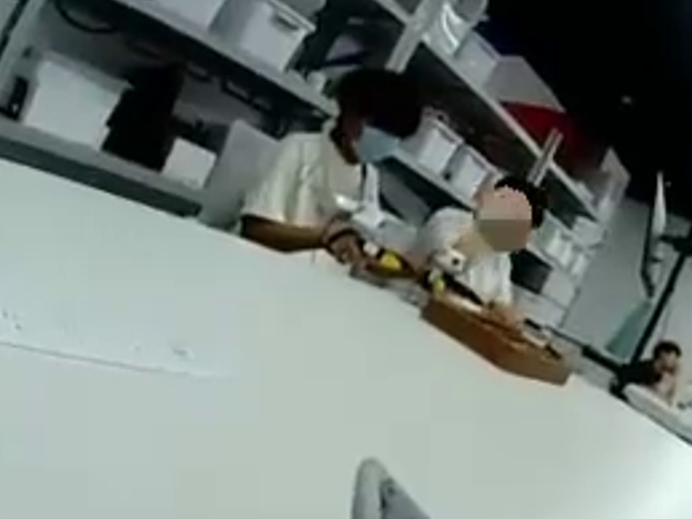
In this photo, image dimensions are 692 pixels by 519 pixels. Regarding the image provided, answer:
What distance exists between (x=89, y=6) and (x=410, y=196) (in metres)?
2.356

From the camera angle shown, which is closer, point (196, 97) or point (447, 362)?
point (447, 362)

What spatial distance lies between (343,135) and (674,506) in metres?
1.285

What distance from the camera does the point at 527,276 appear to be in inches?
187.35

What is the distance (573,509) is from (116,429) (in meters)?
0.389

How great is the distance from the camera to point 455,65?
2.758 meters

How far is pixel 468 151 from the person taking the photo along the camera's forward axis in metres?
3.129

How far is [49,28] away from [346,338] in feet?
7.173

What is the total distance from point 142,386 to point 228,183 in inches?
56.58

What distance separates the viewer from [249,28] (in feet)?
6.592

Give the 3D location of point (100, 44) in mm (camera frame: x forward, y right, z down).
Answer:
(2233, -1083, -988)

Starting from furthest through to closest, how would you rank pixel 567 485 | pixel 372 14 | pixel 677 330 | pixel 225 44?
pixel 677 330, pixel 372 14, pixel 225 44, pixel 567 485

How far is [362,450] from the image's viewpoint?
1.178 ft

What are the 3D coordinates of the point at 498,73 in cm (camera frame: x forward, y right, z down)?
(400.0, 112.6, -142.0)

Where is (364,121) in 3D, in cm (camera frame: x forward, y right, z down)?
(157.1, 5.1, -39.1)

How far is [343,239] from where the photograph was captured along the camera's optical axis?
1.371 meters

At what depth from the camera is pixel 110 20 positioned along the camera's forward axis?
2.198 meters

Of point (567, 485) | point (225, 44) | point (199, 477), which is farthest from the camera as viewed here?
point (225, 44)

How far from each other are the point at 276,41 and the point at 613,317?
177.37 inches

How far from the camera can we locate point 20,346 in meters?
0.266

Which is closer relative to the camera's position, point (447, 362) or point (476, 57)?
point (447, 362)

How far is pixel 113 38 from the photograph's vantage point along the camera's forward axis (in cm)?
226.2

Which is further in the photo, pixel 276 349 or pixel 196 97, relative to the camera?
pixel 196 97
